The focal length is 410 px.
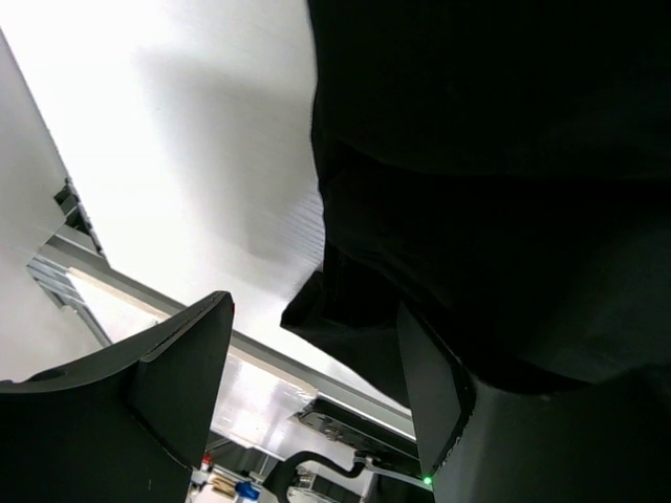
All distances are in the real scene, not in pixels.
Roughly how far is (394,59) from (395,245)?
0.050m

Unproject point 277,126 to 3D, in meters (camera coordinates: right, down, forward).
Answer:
(-0.013, -0.034, 0.107)

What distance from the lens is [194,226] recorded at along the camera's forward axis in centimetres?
17.0

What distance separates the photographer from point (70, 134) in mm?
151

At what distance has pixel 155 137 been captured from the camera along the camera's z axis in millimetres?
132

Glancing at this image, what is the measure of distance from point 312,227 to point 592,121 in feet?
0.279

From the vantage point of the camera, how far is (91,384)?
0.219ft

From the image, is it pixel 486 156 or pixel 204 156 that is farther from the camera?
pixel 204 156

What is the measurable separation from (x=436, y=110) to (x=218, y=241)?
11.5 cm

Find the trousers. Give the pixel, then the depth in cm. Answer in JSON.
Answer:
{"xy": [493, 158], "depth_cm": 8.3}

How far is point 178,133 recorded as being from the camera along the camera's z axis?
0.126m

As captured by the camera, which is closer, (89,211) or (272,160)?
(272,160)

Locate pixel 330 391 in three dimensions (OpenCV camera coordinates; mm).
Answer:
(2, 94, 285)

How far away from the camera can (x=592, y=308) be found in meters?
0.099

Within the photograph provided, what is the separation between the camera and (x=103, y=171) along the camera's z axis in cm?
16.3

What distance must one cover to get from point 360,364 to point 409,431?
134 mm

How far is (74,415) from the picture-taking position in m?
0.060

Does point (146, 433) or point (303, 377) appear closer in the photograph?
point (146, 433)
